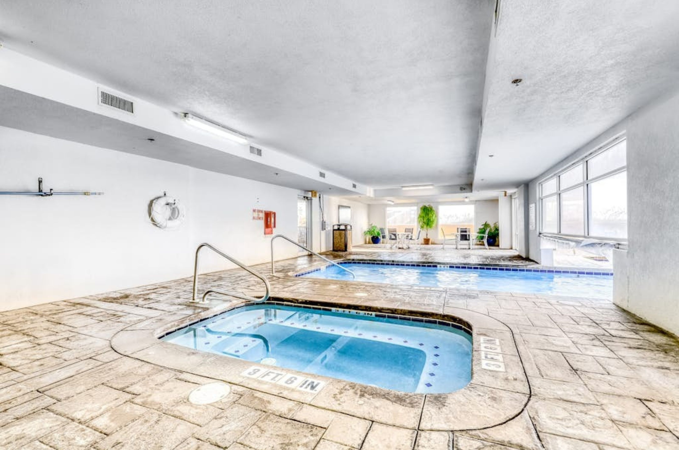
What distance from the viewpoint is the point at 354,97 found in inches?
142

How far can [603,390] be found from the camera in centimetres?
184

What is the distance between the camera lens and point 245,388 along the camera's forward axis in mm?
1885

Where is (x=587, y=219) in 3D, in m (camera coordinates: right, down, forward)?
(3.84, -0.08, 4.73)

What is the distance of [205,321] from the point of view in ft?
11.5

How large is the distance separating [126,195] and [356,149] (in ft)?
13.4

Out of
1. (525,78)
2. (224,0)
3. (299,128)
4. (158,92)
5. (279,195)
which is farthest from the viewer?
(279,195)

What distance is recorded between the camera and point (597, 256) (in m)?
9.37

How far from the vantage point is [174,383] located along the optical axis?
6.39 ft

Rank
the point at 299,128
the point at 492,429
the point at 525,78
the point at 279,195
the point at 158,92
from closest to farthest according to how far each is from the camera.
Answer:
the point at 492,429 → the point at 525,78 → the point at 158,92 → the point at 299,128 → the point at 279,195

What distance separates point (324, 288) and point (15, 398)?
11.1 ft

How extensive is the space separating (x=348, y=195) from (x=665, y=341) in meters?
9.66

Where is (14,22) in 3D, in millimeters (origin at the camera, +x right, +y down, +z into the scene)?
(-2395, -1494, 2246)

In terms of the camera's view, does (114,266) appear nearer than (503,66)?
No

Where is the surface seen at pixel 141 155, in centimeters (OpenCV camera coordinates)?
(-331, -117, 509)

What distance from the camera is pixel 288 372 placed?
211cm

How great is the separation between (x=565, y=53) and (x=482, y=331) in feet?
7.55

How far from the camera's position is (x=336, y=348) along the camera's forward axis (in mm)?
3246

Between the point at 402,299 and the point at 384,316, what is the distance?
43 cm

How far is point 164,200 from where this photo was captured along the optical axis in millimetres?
5426

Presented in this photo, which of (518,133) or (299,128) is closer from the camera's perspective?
(518,133)

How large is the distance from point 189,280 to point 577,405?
5571 millimetres
